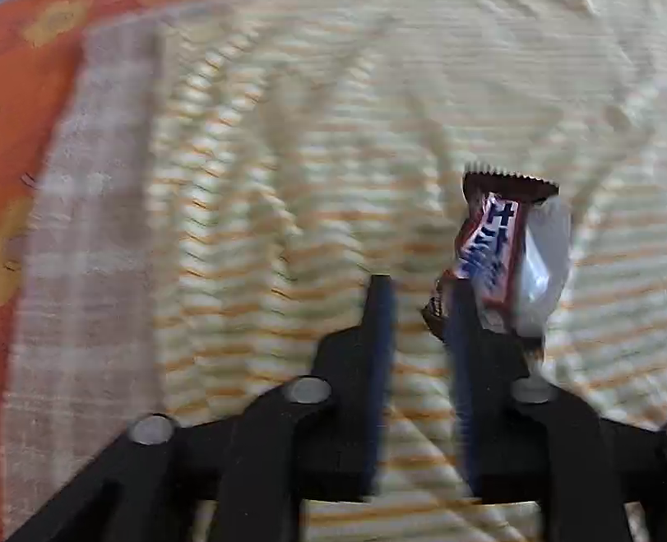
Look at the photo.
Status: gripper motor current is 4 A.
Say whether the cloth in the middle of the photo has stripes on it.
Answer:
Yes, the cloth has stripes on it.
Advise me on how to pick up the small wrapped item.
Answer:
Close the jaws gently around its sides so that the wrapper and its contents aren't crushed.
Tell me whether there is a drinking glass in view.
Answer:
No, there is no drinking glass in view.
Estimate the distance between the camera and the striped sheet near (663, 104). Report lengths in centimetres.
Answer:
24.2 centimetres
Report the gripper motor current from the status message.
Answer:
The gripper motor current is 4 A.
